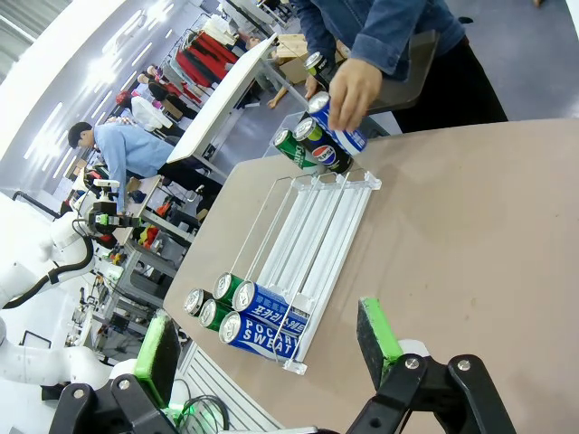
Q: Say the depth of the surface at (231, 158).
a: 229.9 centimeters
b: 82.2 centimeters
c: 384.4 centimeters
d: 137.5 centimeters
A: c
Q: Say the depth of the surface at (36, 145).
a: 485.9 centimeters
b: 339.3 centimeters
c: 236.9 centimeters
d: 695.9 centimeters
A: b
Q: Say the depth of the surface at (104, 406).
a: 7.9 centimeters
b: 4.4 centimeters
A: a
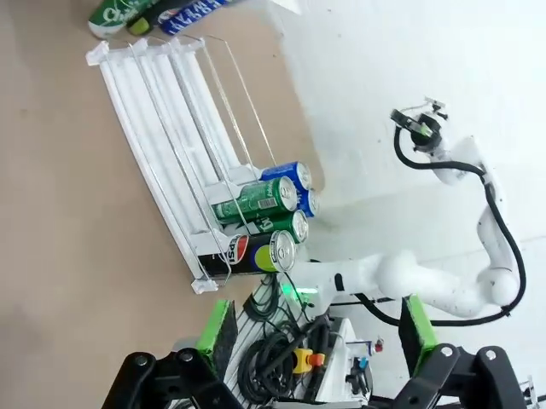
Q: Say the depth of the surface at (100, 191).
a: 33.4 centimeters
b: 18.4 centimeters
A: a
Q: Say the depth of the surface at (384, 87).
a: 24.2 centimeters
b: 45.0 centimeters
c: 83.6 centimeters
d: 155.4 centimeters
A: d
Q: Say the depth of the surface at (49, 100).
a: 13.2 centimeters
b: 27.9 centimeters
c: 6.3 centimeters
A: b
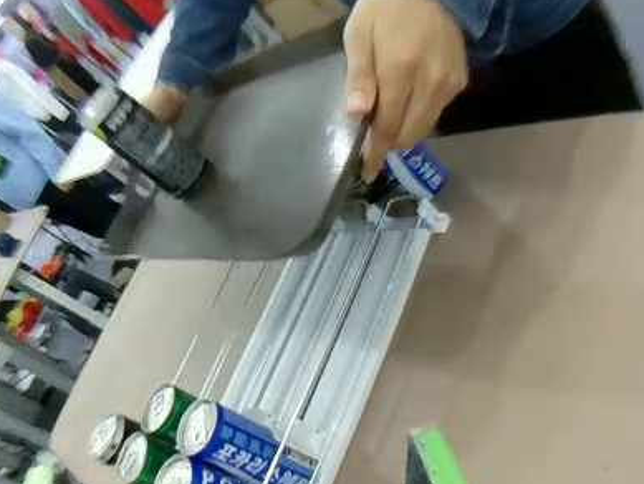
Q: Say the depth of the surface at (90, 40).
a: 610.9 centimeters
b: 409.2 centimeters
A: b
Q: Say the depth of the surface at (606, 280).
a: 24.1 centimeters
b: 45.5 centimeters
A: b
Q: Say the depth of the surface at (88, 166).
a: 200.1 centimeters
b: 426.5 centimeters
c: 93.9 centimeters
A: a
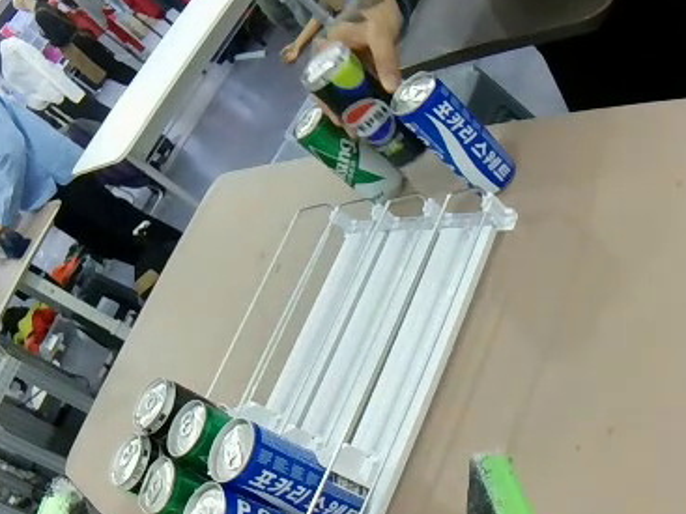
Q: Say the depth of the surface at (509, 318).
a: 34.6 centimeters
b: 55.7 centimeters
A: b
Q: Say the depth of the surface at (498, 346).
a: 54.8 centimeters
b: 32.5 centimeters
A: a
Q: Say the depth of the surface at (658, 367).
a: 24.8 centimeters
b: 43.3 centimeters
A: b
